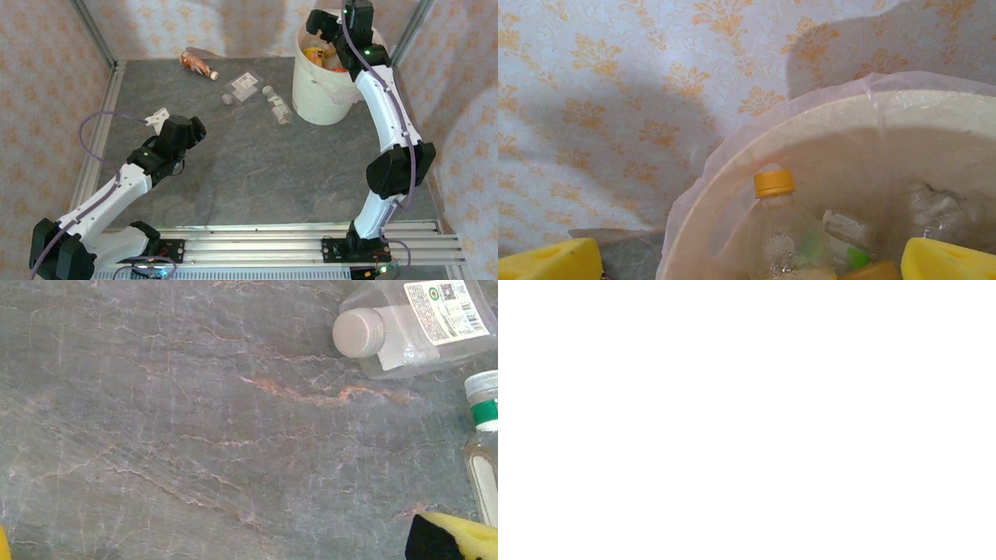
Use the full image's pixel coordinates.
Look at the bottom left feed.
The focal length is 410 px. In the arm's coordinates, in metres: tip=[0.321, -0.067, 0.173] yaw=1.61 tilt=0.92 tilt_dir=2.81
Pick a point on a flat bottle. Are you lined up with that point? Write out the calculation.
Flat bottle: pixel (420, 323)
Going straight down, the gripper lands at: (89, 544)
Offset right in the picture ≈ 0.242 m
Offset up in the picture ≈ 0.171 m
Picture right, in the arm's axes = (cos(yaw), sin(yaw)) = (cos(1.61), sin(1.61)) = (-0.039, 0.999)
Picture up, in the arm's axes = (-sin(yaw), cos(yaw)) = (-0.999, -0.039)
Move = offset right * picture right + offset up * picture up = 0.242 * (-0.039, 0.999) + 0.171 * (-0.999, -0.039) = (-0.180, 0.235) m
Goal = tip + move = (0.321, -0.067) + (-0.180, 0.235) = (0.141, 0.168) m
Distance to move = sqrt((-0.180)^2 + 0.235^2) = 0.296 m
Lined up (within 0.02 m)? 0.296 >= 0.02, so no
